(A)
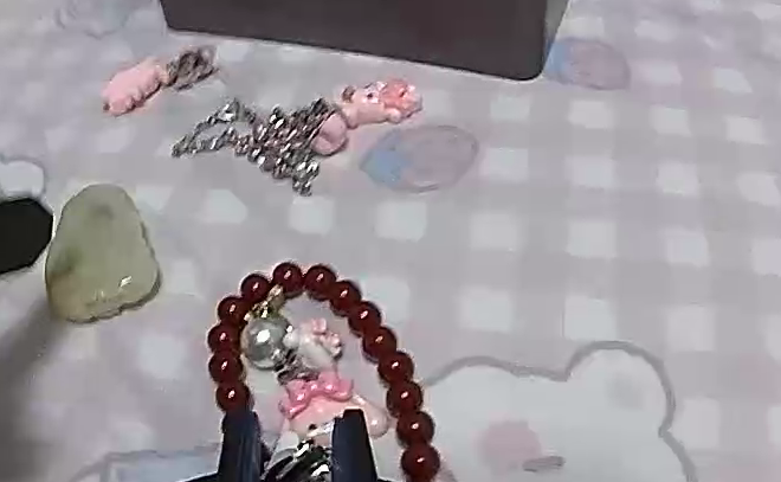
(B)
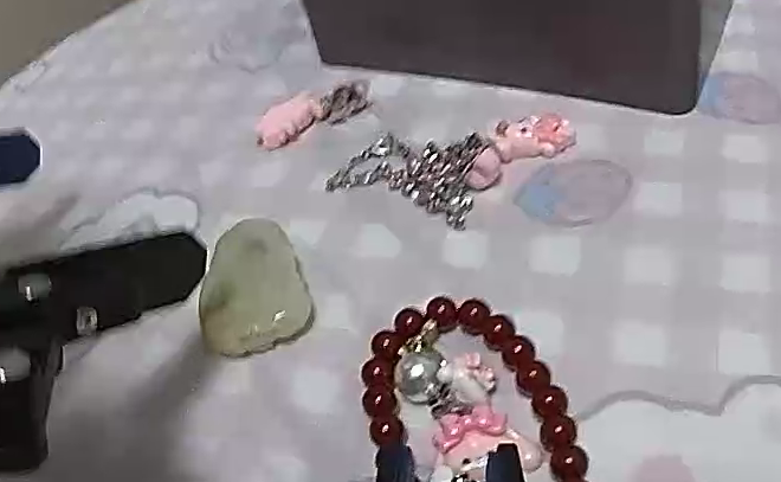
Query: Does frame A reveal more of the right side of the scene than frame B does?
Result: yes
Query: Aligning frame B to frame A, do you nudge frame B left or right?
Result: left
